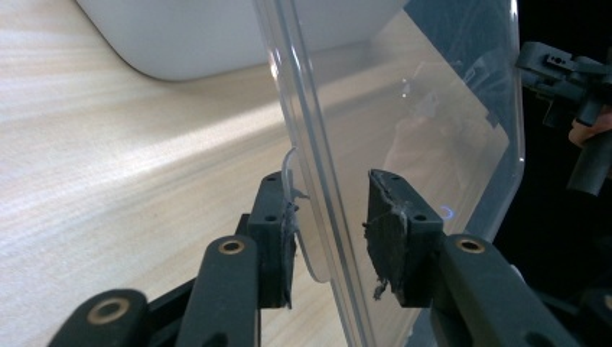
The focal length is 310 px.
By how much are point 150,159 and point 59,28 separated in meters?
0.085

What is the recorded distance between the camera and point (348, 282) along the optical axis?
0.091 m

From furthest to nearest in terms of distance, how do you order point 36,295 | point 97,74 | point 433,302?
point 97,74
point 36,295
point 433,302

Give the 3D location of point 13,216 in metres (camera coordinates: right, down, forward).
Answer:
(-0.105, 0.015, 0.111)

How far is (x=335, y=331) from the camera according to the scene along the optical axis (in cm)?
15.9

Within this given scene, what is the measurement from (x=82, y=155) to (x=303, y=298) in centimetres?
12.1

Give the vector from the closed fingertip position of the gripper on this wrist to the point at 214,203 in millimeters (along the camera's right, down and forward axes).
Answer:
(-56, 7, 44)

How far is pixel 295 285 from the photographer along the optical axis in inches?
6.26

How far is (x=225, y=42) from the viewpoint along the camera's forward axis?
173 millimetres

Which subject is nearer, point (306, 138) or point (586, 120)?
point (306, 138)

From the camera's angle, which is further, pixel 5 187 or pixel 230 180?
pixel 230 180

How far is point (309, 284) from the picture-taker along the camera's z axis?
0.538 feet

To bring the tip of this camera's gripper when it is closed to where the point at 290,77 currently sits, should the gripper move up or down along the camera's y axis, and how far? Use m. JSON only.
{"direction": "up", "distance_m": 0.034}

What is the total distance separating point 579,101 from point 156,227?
37.2 centimetres

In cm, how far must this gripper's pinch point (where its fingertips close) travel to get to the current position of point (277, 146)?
9.5

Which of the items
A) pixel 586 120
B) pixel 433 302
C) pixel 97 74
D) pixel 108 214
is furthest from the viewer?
pixel 586 120

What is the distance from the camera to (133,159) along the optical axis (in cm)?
14.5

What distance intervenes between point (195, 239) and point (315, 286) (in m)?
0.067

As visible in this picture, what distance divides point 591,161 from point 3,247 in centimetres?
41.4

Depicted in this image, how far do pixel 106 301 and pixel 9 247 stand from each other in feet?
0.273

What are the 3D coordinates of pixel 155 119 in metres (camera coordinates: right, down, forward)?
(-0.078, -0.028, 0.162)

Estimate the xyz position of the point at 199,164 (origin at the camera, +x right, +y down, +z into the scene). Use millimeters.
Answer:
(-55, -5, 164)

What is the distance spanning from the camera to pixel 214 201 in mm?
157

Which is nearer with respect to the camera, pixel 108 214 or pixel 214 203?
pixel 108 214

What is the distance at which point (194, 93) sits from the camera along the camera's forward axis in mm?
185

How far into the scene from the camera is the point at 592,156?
291 mm

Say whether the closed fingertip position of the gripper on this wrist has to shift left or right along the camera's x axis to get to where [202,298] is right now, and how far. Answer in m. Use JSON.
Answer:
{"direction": "left", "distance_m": 0.028}
